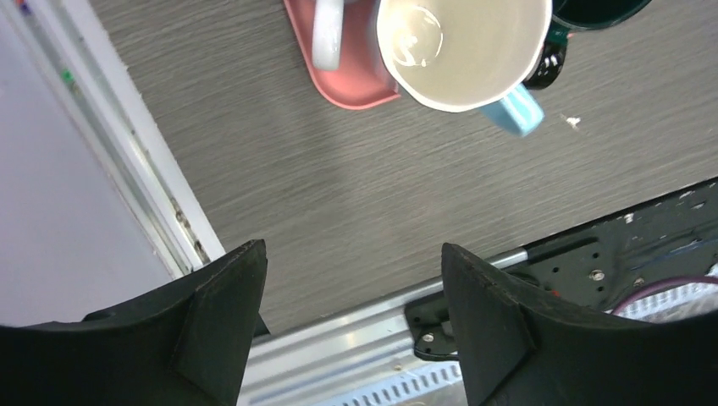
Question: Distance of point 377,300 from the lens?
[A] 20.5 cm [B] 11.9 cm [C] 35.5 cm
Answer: C

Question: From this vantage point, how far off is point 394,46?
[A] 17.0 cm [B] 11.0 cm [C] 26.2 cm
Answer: C

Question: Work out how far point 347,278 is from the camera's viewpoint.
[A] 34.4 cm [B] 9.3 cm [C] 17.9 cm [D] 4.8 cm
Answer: A

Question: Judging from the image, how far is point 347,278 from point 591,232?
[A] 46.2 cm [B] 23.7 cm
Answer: B

